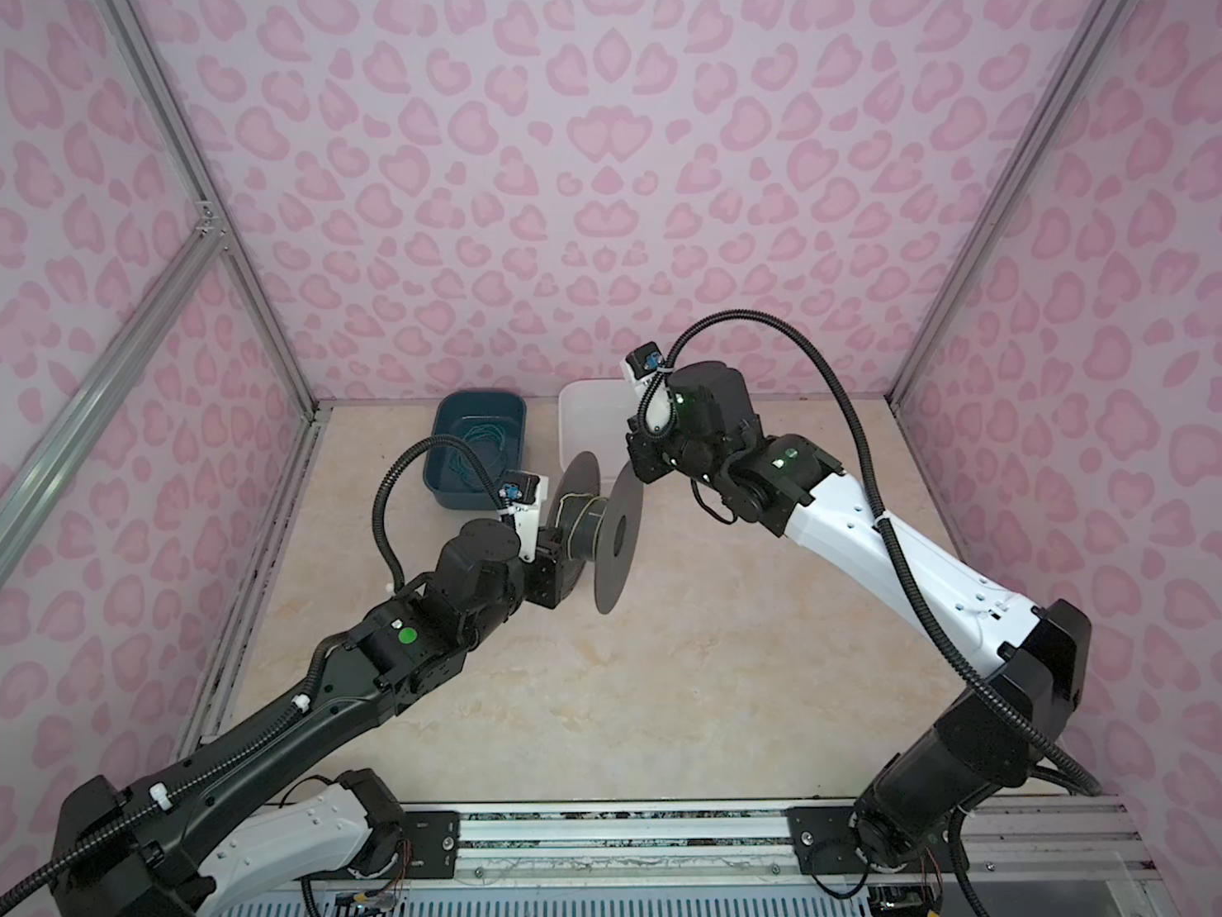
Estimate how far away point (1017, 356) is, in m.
0.955
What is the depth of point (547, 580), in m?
0.649
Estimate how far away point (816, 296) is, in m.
1.091
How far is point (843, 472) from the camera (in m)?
0.536
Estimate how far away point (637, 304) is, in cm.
110.0
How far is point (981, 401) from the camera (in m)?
1.037
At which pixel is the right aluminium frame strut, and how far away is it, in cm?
(963, 282), 103.5 cm
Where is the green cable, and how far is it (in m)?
(458, 466), 1.110 m
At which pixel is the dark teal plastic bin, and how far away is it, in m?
(463, 464), 1.092 m
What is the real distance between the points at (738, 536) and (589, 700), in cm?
37.6
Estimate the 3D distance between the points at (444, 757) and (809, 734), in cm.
49.2
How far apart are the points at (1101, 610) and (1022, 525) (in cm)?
16.4
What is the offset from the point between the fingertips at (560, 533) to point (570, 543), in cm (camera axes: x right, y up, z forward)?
1.3, -1.5, 2.2
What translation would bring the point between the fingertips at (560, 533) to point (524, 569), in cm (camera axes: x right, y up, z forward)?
-3.5, -2.4, -10.9
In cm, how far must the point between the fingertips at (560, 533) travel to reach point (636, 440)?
15.6
